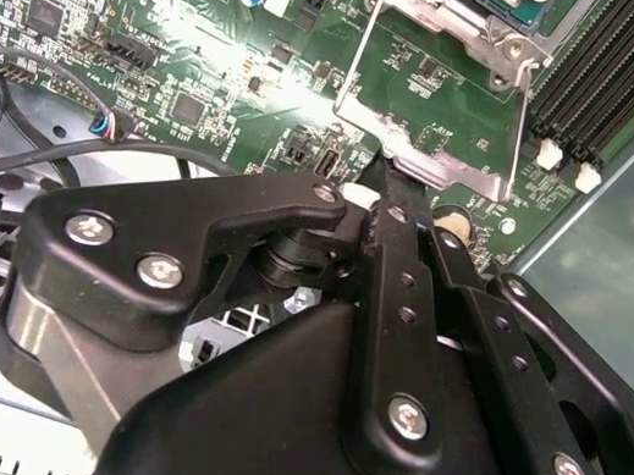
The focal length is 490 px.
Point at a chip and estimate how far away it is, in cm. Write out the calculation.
Pixel: (44, 15)
Opposite edges: (28, 11), (61, 22)
Span in pixels = √((61 − 28)² + (22 − 11)²) = 35 px
Real span ≈ 1.2 cm
Depth = focal length × real span ÷ span in pixels = 490 × 1.2 ÷ 35 = 16.8 cm
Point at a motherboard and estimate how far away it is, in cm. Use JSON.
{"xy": [523, 45], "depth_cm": 17.4}
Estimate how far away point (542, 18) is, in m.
0.173
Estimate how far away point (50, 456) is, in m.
0.185
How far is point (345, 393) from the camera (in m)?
0.069
